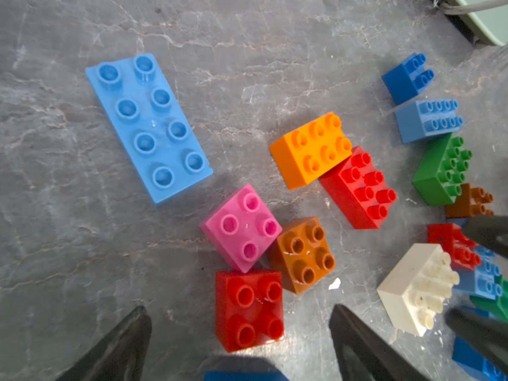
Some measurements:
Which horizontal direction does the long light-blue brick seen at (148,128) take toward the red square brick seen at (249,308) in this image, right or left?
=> right
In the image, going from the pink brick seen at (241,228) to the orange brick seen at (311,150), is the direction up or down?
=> up
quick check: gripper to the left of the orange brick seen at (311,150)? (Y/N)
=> Y
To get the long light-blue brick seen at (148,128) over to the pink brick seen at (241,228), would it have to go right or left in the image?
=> right
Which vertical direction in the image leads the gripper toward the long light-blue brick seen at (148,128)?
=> up
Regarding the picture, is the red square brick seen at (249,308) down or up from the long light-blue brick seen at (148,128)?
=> down
